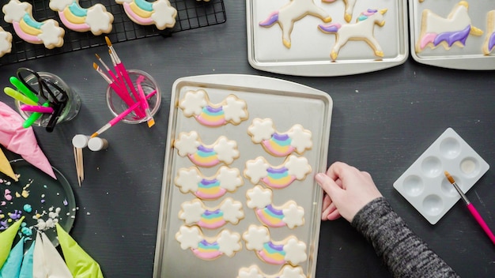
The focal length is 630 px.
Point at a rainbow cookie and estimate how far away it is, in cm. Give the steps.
Position in the image: (209, 183)
Edge pixels: (175, 182), (243, 182)
Size in the image = 243 - 175 = 68 px
Physical size ≈ 10.6 cm
Depth = focal length · physical size / size in the image = 630 · 10.6 / 68 = 98.2 cm
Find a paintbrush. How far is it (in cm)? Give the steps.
Position in the image: (120, 116)
Edge pixels: (92, 137), (156, 91)
Size in the image = √((156 - 92)² + (137 - 91)²) = 79 px
Physical size ≈ 11.7 cm
Depth = focal length · physical size / size in the image = 630 · 11.7 / 79 = 93.3 cm
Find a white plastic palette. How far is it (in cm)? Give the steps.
Position in the image: (434, 179)
Edge pixels: (412, 204), (470, 146)
Size in the image = √((470 - 412)² + (204 - 146)²) = 82 px
Physical size ≈ 13.0 cm
Depth = focal length · physical size / size in the image = 630 · 13.0 / 82 = 99.9 cm
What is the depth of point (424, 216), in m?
0.986
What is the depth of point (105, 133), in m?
0.989
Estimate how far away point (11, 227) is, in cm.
97.0
